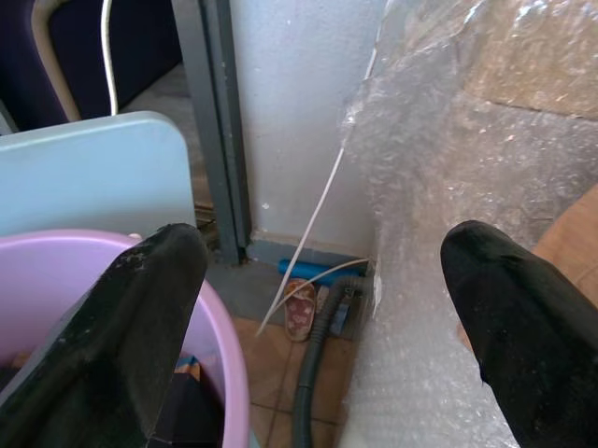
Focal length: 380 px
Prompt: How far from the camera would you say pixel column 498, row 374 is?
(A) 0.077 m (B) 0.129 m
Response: A

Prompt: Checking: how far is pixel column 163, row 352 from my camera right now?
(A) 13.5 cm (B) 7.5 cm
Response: B

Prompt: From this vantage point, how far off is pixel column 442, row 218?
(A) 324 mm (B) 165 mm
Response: B

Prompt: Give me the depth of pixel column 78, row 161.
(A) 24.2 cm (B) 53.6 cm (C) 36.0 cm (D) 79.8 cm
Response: C

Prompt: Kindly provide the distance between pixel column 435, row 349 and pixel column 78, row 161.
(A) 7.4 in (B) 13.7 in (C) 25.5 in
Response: B

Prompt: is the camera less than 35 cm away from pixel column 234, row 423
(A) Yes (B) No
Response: A

